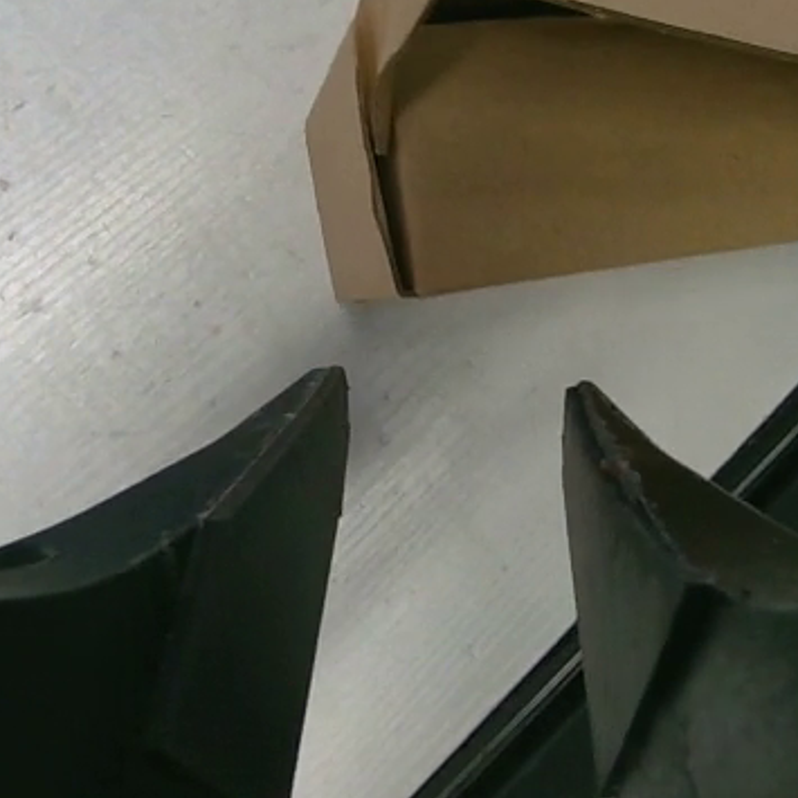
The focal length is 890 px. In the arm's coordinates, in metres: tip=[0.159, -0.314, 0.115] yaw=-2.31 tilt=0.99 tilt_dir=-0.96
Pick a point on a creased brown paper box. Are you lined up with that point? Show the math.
Creased brown paper box: pixel (558, 95)
Where the gripper would land if lowered vertically: (357, 380)
Error right in the image ≈ 0.019 m
Error up in the image ≈ 0.054 m
Image right, in the arm's axes = (cos(yaw), sin(yaw)) = (cos(-2.31), sin(-2.31)) = (-0.674, -0.739)
Image up, in the arm's axes = (-sin(yaw), cos(yaw)) = (0.739, -0.674)
Move = error right × image right + error up × image up = 0.019 × (-0.674, -0.739) + 0.054 × (0.739, -0.674) = (0.027, -0.050) m
Goal = tip + move = (0.159, -0.314) + (0.027, -0.050) = (0.186, -0.364) m
Length of the move = √(0.027² + (-0.050)²) = 0.057 m
Lined up (within 0.02 m)? 0.057 ≥ 0.02, so no
